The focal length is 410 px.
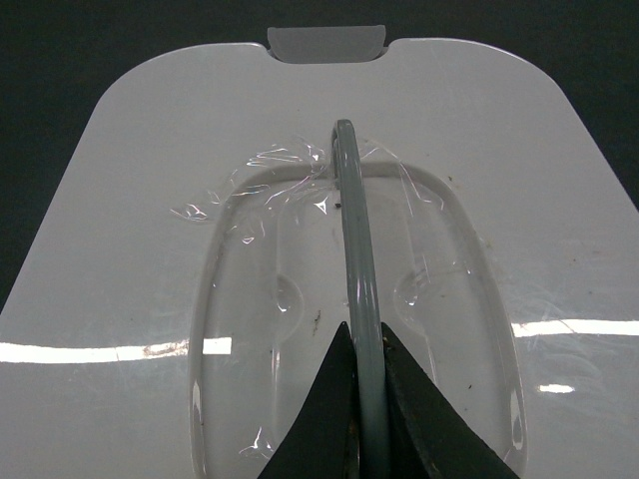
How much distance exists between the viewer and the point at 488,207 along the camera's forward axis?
0.154 metres

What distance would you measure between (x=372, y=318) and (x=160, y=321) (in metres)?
0.077

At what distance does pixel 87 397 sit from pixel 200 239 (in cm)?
6.0

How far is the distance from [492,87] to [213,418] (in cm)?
18.5

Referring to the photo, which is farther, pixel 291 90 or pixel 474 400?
pixel 291 90

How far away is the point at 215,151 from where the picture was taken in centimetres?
17.1

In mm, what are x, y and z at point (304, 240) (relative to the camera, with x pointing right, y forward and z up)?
(-9, 147, 3)

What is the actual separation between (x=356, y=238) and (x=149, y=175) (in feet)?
0.366

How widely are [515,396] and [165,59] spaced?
0.700ft

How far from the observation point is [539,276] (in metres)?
0.136

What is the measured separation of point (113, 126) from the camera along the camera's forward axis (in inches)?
7.03

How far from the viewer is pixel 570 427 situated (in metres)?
0.110

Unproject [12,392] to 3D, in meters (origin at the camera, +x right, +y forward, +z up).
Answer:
(-0.091, 0.115, -0.041)

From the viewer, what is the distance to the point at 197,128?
17.8cm

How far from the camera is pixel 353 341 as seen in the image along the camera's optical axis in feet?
0.270

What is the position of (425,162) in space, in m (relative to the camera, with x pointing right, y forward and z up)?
(0.040, 0.167, 0.036)

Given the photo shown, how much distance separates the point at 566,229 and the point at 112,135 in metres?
0.189

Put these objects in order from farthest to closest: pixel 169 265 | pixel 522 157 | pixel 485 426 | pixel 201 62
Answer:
pixel 201 62 > pixel 522 157 > pixel 169 265 > pixel 485 426

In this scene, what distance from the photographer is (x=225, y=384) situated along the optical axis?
118mm

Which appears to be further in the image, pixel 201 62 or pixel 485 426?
pixel 201 62

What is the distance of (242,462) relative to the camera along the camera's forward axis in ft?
0.357

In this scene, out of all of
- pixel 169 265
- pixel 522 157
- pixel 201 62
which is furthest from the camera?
pixel 201 62

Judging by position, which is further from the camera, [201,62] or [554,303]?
[201,62]
